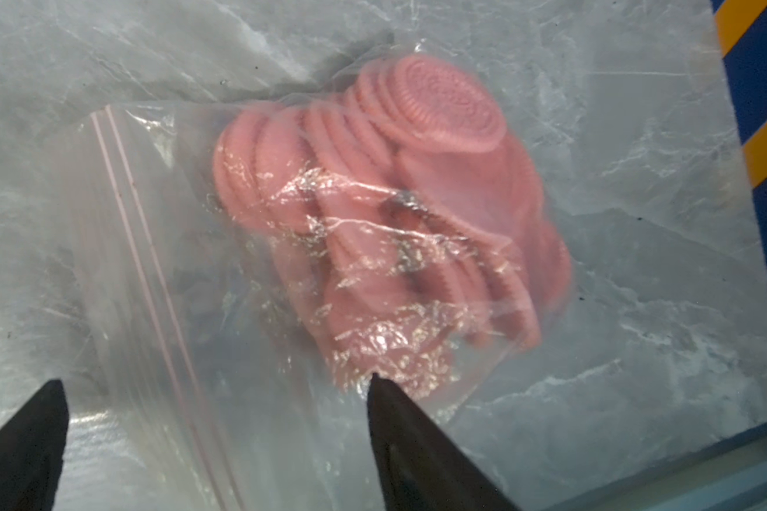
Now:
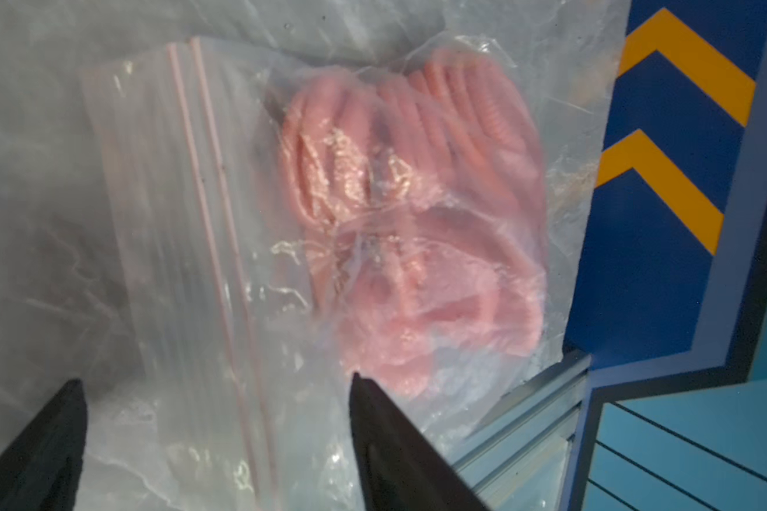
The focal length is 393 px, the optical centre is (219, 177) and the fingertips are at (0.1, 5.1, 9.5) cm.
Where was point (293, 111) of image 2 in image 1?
[218, 142]
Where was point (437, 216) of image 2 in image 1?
[353, 201]
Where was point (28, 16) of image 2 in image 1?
[30, 121]
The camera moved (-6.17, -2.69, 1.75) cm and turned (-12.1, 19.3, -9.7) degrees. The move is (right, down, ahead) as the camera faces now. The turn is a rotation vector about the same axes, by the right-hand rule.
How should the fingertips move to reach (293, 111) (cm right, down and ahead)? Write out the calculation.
Same point in image 1: (218, 142)
Lens distortion: small
Corrected for the turn = (218, 142) rotated by (12.1, -19.3, 9.7) degrees = (92, 39)
Shift in x = 92 - 293 = -201 px
Pixels from centre = 92 - 219 = -127 px
Depth = (focal length * move right - pixels from centre * move ahead) / shift = (393 * (-6.17) - (-127) * 1.75) / (-201) = (-2424.81 - (-222.25)) / (-201) = -2202.56 / (-201) = 11.0 cm
Right of the camera = (x - centre x) * depth / focal length = (293 - 219) * 11.0 / 393 = 2.1 cm
Down from the camera = (y - centre y) * depth / focal length = (111 - 177) * 11.0 / 393 = -1.8 cm
Offset = (right, down, depth) - fingertips = (2.1, -1.8, 11.0) - (0.1, 5.1, 9.5) = (2.0, -6.9, 1.5) cm
Is that point where the fingertips would close? no
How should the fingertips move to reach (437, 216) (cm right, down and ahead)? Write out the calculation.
Same point in image 1: (353, 201)
Lens distortion: small
Corrected for the turn = (353, 201) rotated by (12.1, -19.3, 9.7) degrees = (218, 128)
Shift in x = 218 - 437 = -219 px
Pixels from centre = 218 - 219 = -1 px
Depth = (focal length * move right - pixels from centre * move ahead) / shift = (393 * (-6.17) - (-1) * 1.75) / (-219) = (-2424.81 - (-1.75)) / (-219) = -2423.06 / (-219) = 11.1 cm
Right of the camera = (x - centre x) * depth / focal length = (437 - 219) * 11.1 / 393 = 6.2 cm
Down from the camera = (y - centre y) * depth / focal length = (216 - 177) * 11.1 / 393 = 1.1 cm
Offset = (right, down, depth) - fingertips = (6.2, 1.1, 11.1) - (0.1, 5.1, 9.5) = (6.1, -4.0, 1.6) cm
Is that point where the fingertips would close? no
